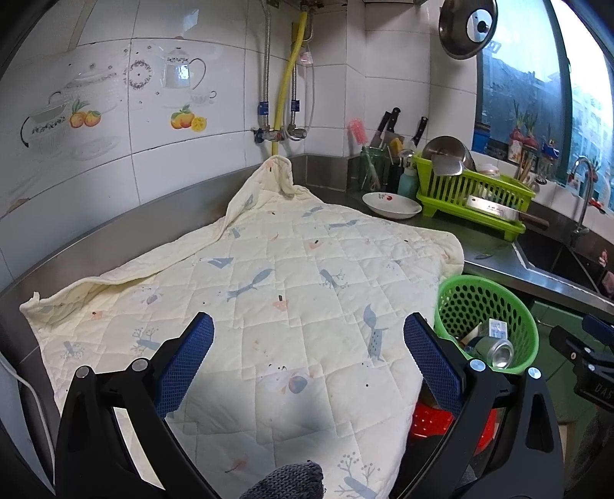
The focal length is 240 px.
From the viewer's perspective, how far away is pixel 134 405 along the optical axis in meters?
0.044

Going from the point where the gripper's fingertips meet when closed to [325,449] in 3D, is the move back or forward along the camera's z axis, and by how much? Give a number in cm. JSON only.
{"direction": "forward", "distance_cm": 3.1}

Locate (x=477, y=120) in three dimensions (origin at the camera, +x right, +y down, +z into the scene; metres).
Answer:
(0.696, -0.526, 0.682)

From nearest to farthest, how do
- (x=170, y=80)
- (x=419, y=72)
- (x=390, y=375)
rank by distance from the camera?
(x=390, y=375), (x=170, y=80), (x=419, y=72)

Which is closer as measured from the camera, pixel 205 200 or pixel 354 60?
pixel 205 200

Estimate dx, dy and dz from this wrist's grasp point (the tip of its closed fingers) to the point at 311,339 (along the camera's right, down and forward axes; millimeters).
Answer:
(4, 81, 153)

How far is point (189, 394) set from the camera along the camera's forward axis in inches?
7.83

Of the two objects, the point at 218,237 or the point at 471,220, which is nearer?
the point at 218,237

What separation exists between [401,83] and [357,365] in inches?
39.65

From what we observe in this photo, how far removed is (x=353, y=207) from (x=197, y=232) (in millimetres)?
448

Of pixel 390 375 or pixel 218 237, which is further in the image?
pixel 218 237

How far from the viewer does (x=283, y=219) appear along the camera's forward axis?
588mm

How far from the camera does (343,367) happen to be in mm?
247

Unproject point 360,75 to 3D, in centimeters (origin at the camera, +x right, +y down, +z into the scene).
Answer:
(20.9, -69.2, 74.9)

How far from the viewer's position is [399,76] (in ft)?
2.418

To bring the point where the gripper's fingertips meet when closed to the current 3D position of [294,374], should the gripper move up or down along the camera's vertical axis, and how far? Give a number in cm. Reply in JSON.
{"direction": "down", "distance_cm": 10.6}

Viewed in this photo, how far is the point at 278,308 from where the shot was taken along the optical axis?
12.95 inches

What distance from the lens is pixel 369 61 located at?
755 millimetres

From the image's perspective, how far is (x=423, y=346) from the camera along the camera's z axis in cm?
8.7

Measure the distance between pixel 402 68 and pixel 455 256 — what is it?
80.1 centimetres

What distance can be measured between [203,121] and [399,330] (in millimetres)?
572

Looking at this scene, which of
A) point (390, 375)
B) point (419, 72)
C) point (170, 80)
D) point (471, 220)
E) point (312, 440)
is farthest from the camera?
point (419, 72)

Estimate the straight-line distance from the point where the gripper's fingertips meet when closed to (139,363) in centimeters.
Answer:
9.2

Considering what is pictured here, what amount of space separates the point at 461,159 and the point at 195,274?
73.0cm

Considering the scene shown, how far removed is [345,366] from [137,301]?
336 millimetres

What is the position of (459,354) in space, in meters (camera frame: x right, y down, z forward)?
(0.057, 0.041, 0.070)

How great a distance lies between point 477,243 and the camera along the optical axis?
536mm
